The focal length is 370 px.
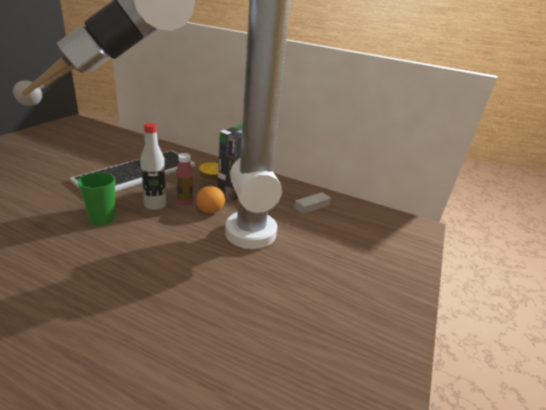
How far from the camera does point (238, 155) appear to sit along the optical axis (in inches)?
41.19

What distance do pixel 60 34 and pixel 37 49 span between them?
115 millimetres

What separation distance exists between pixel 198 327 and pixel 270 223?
13.69 inches

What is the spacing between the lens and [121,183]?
1.103 m

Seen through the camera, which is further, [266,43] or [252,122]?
[252,122]

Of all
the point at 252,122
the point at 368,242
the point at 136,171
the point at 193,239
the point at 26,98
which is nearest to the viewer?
the point at 26,98

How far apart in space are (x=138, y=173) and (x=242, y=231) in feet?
1.463

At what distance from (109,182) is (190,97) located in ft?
2.568

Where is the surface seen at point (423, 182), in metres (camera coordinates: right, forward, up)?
(0.545, 1.357, 0.082)

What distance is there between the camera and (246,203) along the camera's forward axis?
33.87 inches

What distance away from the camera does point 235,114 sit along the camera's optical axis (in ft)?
5.117

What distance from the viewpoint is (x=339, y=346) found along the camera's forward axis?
70.4cm

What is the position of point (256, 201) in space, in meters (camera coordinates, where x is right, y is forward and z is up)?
(-0.038, 0.864, 0.009)

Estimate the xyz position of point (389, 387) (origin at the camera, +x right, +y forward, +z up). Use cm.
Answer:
(19.9, 64.2, -31.2)

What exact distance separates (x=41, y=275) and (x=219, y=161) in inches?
20.55

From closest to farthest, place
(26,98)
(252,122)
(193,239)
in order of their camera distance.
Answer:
(26,98), (252,122), (193,239)

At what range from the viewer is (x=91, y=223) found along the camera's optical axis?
3.107ft

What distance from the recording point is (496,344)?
1.845 metres

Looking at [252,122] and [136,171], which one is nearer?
[252,122]

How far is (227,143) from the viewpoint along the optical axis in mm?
1036

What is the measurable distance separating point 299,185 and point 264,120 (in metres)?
0.486

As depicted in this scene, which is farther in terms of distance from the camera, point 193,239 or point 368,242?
point 368,242

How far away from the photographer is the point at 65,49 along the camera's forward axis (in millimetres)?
604
